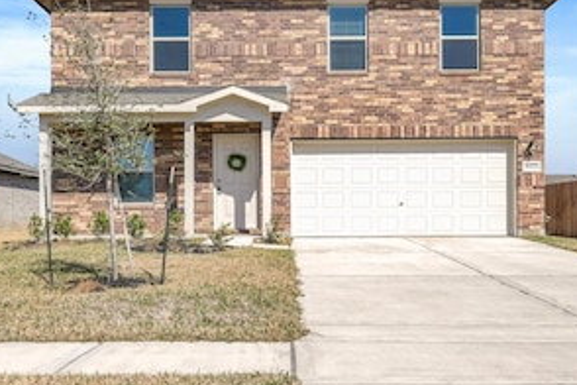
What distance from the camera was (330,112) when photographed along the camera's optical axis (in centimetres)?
1726

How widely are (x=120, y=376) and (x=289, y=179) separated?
492 inches

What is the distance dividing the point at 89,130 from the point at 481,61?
11170mm

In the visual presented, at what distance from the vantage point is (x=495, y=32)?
1733 cm

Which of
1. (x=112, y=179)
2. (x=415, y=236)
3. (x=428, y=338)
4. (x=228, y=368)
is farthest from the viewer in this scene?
(x=415, y=236)

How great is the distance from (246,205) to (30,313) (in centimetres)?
1021

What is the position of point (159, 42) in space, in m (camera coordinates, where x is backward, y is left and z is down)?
(-17.46, 3.11, -3.65)

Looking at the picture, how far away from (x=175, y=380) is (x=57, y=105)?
38.0 ft

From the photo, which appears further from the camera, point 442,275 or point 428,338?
point 442,275

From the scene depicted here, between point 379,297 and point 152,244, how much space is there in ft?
23.6

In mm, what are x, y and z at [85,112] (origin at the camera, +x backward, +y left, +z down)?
(-9216, 2582, -1020)

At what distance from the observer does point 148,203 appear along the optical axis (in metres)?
17.3

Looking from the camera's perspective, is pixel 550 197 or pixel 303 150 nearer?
pixel 303 150

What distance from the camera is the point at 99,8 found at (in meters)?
17.3

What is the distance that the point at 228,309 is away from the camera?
297 inches

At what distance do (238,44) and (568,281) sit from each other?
10.2 metres

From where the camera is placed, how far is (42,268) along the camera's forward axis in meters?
10.9

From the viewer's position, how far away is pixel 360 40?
1743cm

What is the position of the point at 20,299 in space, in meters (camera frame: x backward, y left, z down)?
(-8.15, 2.97, 1.18)

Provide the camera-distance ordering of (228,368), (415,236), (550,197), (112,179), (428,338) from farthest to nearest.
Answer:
1. (550,197)
2. (415,236)
3. (112,179)
4. (428,338)
5. (228,368)

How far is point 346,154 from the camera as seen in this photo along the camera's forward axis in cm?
1746

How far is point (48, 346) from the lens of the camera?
19.8 ft

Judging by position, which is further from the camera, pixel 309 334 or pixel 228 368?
pixel 309 334
